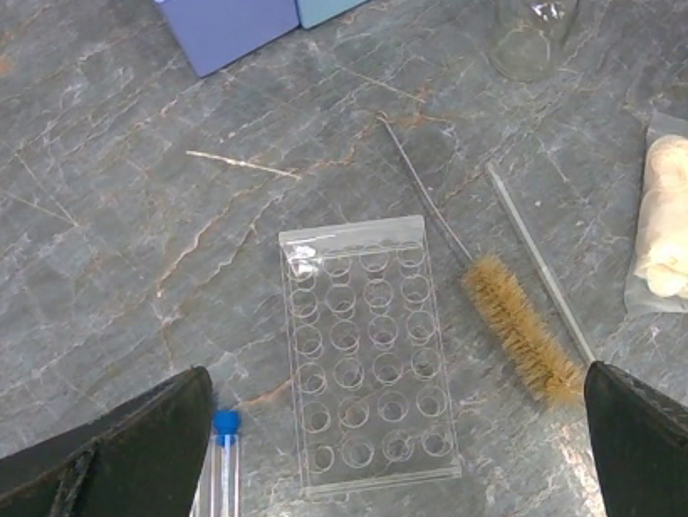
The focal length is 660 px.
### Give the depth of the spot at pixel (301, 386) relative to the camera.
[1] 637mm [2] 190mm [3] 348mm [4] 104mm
3

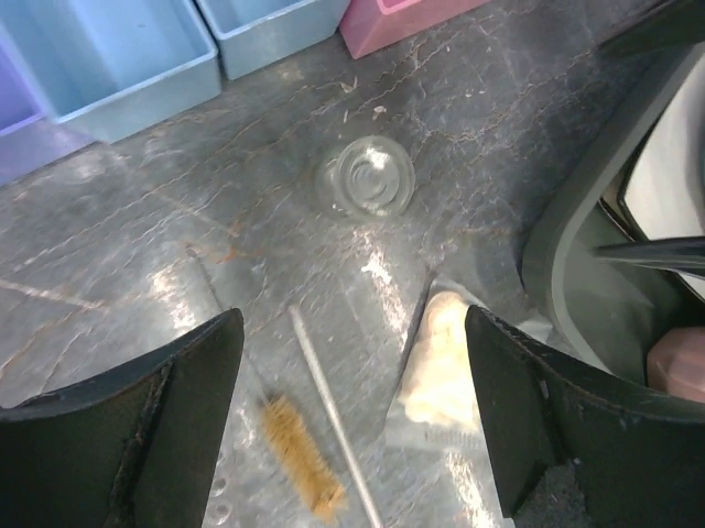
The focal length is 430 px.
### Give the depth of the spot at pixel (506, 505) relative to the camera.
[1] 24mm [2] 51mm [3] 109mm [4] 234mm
3

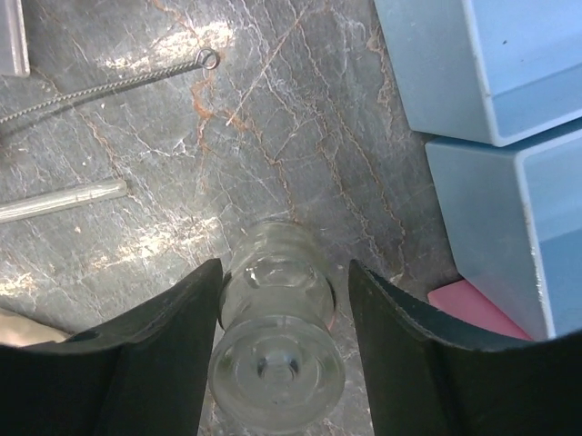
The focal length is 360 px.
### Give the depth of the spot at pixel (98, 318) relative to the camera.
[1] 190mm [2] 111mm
1

